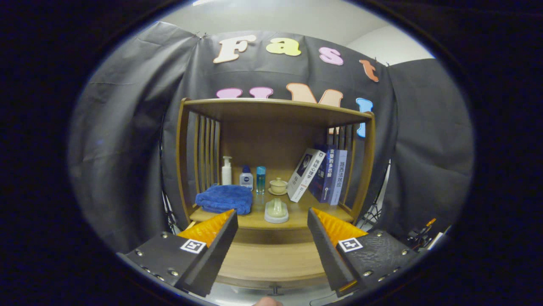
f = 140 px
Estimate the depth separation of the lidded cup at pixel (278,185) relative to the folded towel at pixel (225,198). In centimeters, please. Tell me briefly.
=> Close to 17.8 cm.
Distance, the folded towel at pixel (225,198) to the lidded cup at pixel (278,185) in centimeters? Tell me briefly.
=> About 24.7 cm.
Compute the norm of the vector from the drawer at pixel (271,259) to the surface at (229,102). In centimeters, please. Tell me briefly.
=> Roughly 53.0 cm in a straight line.
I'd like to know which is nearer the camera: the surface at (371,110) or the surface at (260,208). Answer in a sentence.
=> That's the surface at (260,208).
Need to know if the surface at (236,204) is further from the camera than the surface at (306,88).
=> no
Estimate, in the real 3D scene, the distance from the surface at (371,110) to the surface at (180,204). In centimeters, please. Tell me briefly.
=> 142.9 cm
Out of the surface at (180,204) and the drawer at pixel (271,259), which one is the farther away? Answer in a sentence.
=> I think the surface at (180,204).
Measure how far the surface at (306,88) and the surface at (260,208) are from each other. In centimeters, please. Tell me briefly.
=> About 72.5 cm.
